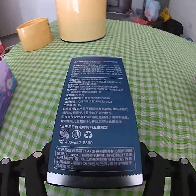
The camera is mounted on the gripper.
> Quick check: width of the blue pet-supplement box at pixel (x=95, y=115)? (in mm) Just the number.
63
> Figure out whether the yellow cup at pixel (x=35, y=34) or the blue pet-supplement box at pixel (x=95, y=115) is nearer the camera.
blue pet-supplement box
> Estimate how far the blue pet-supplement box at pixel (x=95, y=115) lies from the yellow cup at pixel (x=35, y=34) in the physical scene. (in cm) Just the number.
28.4
